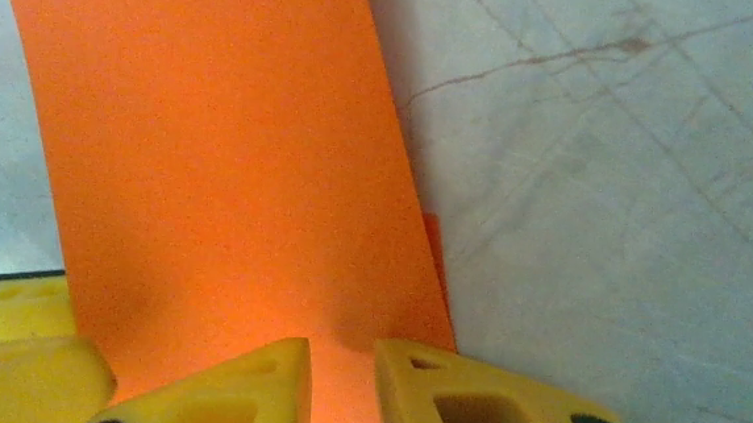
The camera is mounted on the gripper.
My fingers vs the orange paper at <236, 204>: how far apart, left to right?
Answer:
Left 2.0 cm.
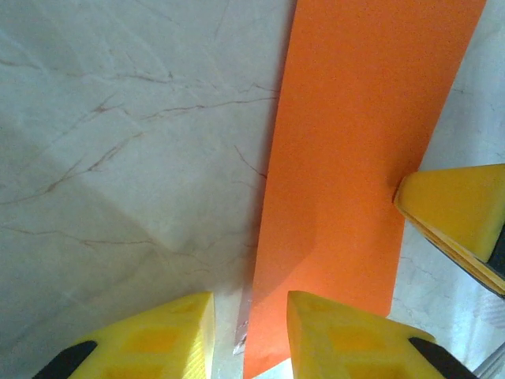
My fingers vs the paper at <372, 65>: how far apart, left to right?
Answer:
Right 4.3 cm.
